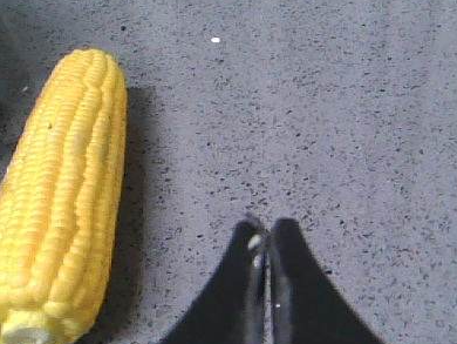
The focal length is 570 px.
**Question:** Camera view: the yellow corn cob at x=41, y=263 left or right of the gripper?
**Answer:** left

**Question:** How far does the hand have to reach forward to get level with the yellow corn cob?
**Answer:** approx. 7.2 centimetres

